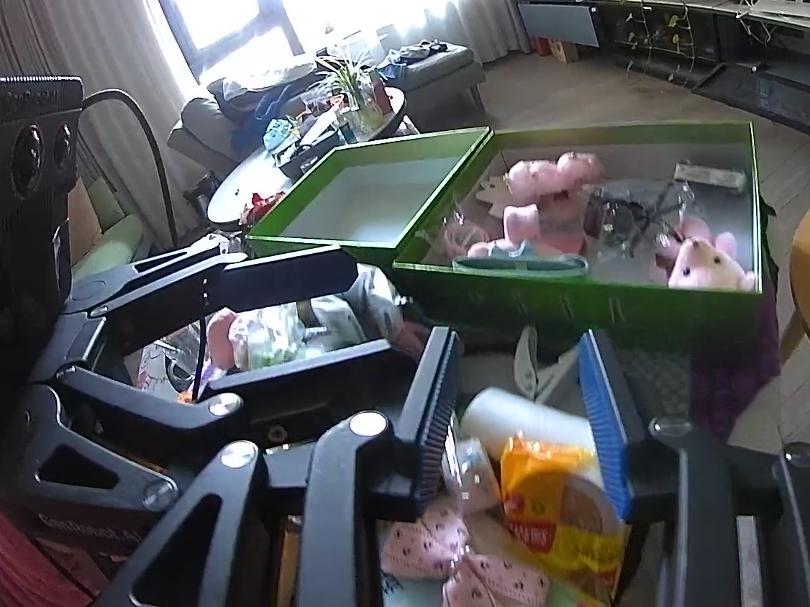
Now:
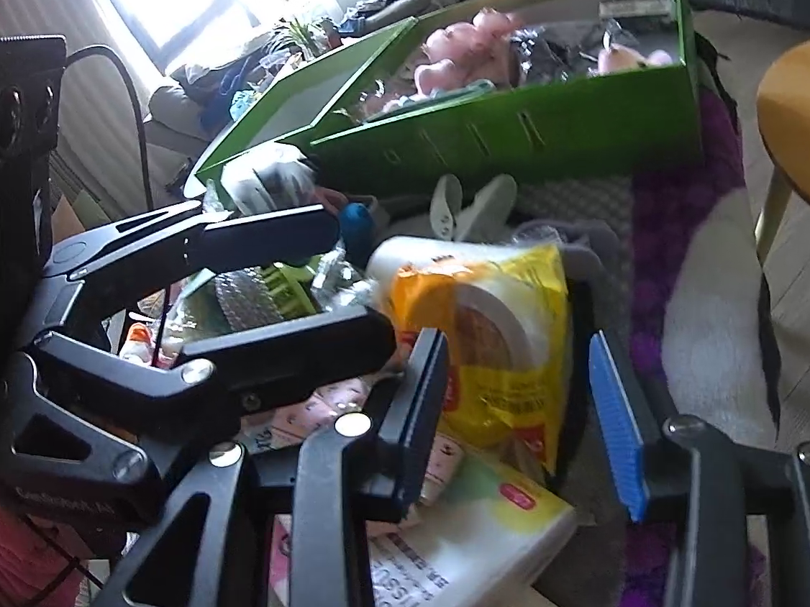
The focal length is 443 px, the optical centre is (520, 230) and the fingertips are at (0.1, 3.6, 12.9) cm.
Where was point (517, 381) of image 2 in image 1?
[605, 543]
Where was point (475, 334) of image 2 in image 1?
[574, 506]
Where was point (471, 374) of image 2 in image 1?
[567, 532]
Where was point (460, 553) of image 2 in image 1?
out of view
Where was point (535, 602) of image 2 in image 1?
out of view
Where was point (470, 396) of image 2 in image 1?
[563, 545]
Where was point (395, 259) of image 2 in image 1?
[492, 419]
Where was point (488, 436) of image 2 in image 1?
[573, 573]
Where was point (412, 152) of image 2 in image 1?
[497, 298]
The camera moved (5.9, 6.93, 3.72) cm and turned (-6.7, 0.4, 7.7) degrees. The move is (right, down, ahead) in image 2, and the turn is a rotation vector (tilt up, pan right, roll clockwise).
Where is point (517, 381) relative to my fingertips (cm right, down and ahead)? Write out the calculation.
Match in image 1: (605, 543)
Lens distortion: too large to triangulate
Estimated depth ≈ 15.1 cm
Right of the camera ≈ -0.1 cm
Down from the camera ≈ 5.4 cm
Offset = (right, down, depth) - fingertips = (-0.1, 5.4, 15.1) - (0.1, 3.6, 12.9) = (-0.2, 1.8, 2.2) cm
If I closed now, would that point be between the fingertips? no
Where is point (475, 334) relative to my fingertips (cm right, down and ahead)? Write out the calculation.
Match in image 1: (574, 506)
Lens distortion: too large to triangulate
Estimated depth ≈ 16.2 cm
Right of the camera = (x - centre x) * depth / focal length = (475 - 520) * 16.2 / 443 = -1.6 cm
Down from the camera = (y - centre y) * depth / focal length = (334 - 230) * 16.2 / 443 = 3.8 cm
Offset = (right, down, depth) - fingertips = (-1.6, 3.8, 16.2) - (0.1, 3.6, 12.9) = (-1.7, 0.2, 3.3) cm
If I closed now, would that point be between the fingertips? no
